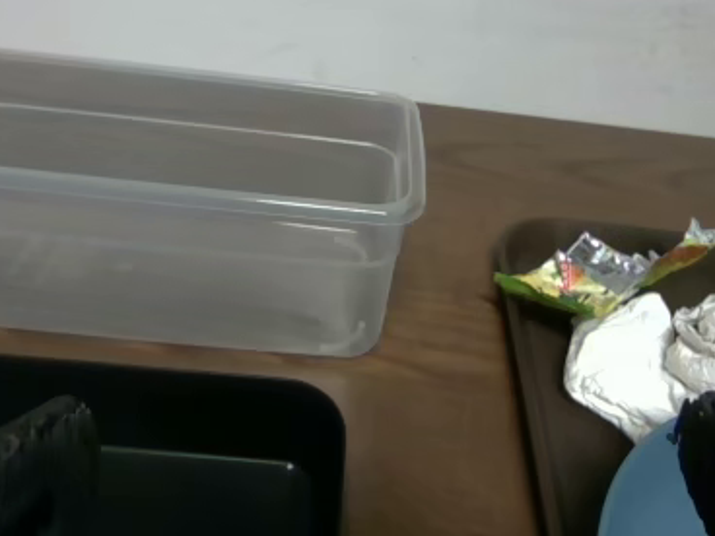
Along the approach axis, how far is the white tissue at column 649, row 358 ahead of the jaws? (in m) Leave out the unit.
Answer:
0.178
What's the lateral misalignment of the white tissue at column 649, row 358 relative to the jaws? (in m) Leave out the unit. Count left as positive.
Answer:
-0.133
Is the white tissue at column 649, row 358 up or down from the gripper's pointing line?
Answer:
down
